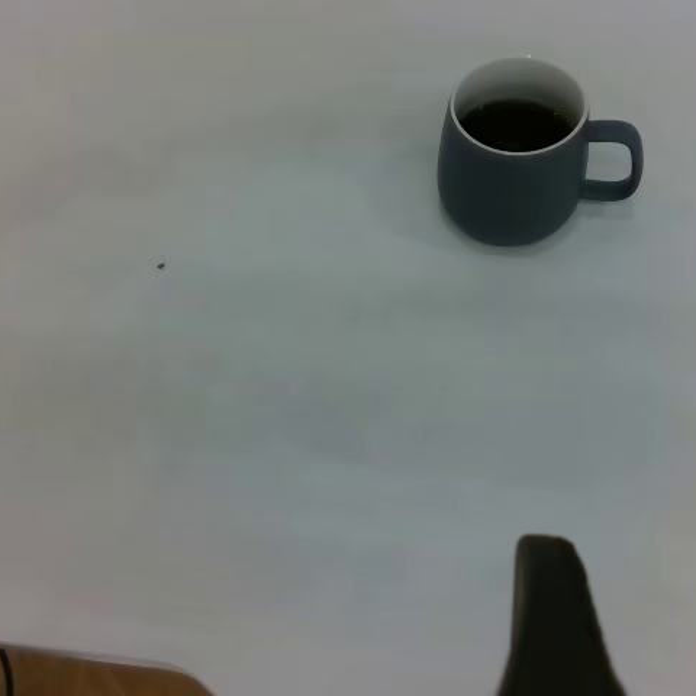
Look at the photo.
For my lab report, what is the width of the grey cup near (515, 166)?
11 centimetres
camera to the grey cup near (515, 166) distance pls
51 centimetres
